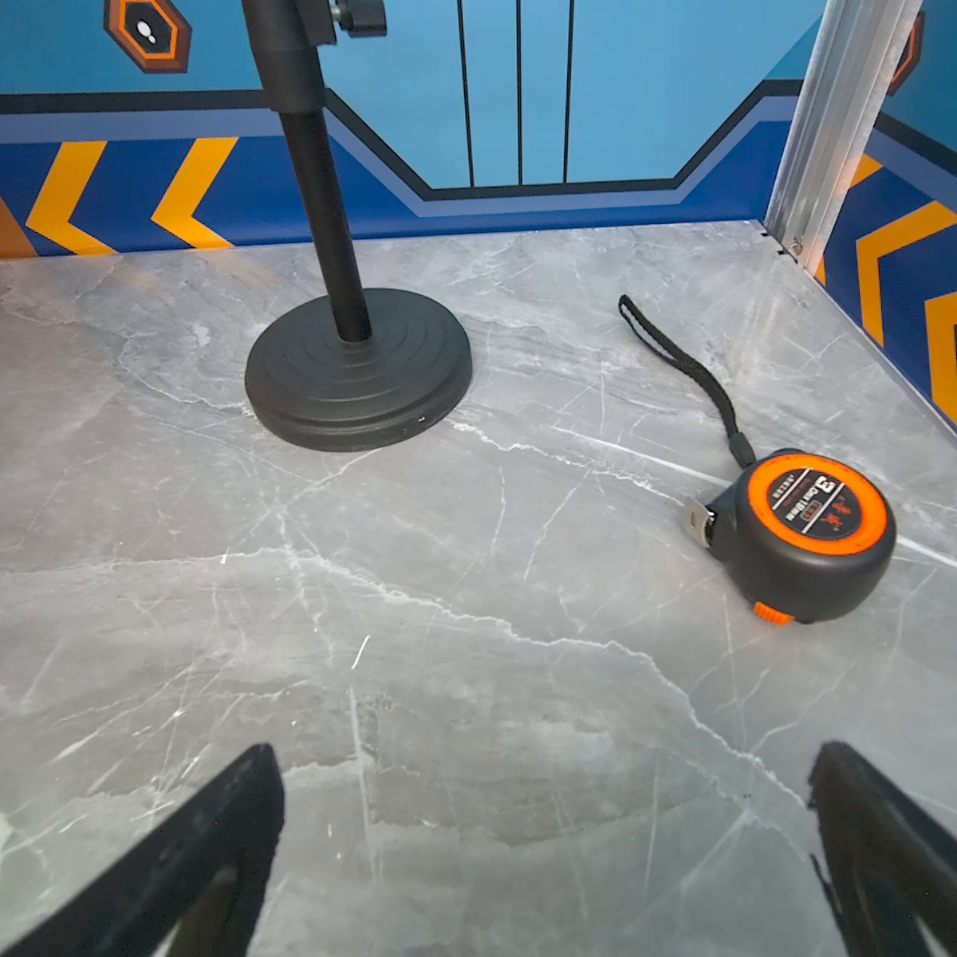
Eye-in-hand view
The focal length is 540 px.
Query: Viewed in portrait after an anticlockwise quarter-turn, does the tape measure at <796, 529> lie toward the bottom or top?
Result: top
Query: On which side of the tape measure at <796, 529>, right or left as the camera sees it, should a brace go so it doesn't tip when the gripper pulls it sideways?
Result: left
